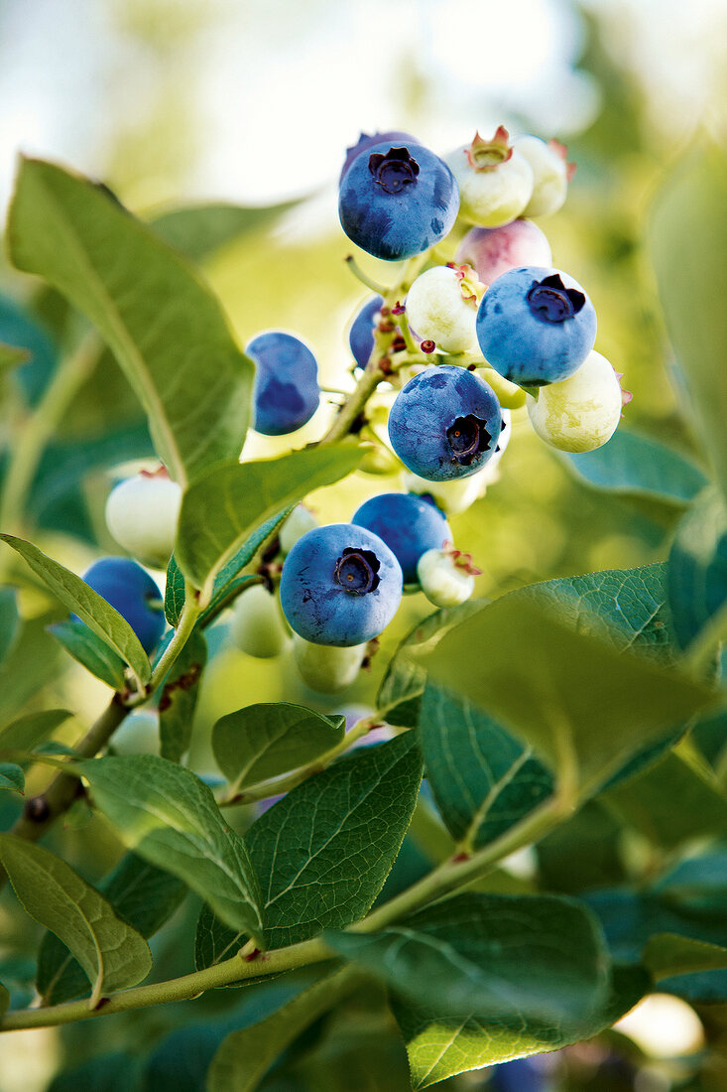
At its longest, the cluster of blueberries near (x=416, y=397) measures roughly 76 millimeters.
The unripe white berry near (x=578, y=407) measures 12 millimeters across.
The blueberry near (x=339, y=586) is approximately 15 millimeters in width.
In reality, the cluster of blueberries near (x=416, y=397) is 43 millimeters wide.
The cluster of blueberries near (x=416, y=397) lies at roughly 167 millimeters from the camera.
